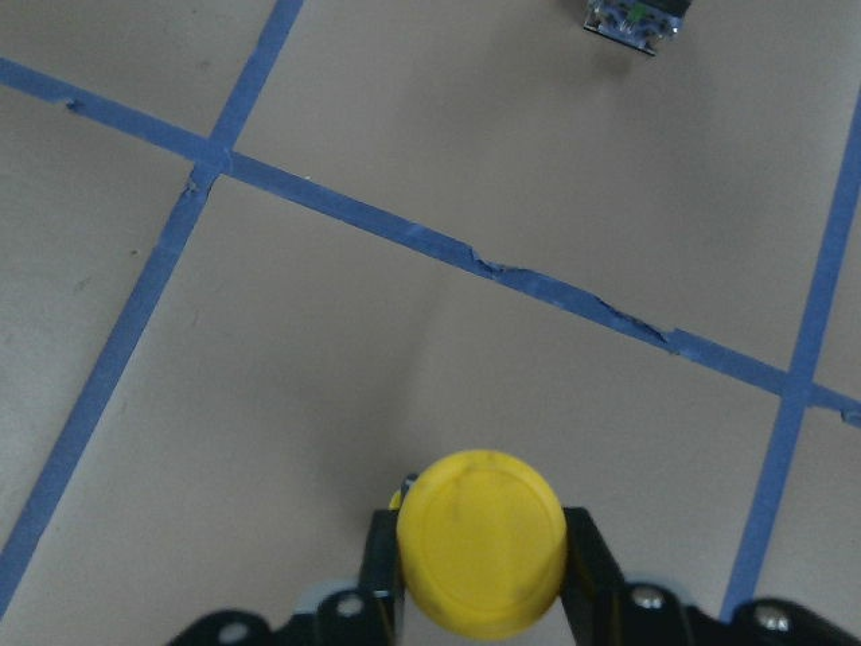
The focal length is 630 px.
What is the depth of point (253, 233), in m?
0.234
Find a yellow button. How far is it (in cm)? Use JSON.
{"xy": [479, 518], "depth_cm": 14.4}
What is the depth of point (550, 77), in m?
0.250
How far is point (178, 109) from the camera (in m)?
0.240
